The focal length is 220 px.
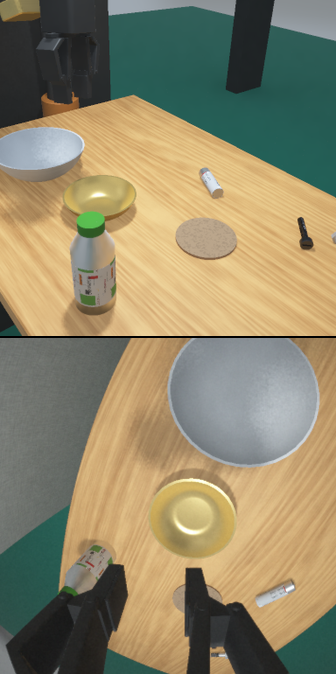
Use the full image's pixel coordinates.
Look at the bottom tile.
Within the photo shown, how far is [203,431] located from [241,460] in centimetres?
5.6

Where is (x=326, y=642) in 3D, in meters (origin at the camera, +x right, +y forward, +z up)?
(1.402, 1.308, -1.252)

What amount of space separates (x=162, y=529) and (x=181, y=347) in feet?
0.810

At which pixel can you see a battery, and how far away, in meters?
(276, 594), 0.303 meters

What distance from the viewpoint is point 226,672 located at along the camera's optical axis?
0.464 meters

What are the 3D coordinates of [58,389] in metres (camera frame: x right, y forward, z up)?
(-0.342, 0.539, 0.351)

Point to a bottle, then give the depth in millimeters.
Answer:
(89, 568), 296 millimeters

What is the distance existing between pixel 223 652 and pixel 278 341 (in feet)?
1.896

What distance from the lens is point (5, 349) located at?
0.287 metres

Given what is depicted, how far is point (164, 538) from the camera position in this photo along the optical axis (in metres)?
0.301

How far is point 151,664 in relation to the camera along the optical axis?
1.697 ft

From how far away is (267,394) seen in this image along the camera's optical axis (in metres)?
0.216

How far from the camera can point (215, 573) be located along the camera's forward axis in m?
0.334

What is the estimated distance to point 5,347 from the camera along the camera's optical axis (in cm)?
28.2

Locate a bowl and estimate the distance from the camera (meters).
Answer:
(192, 519), 0.301 meters

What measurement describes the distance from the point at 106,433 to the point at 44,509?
702 mm

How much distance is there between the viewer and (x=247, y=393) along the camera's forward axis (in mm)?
222
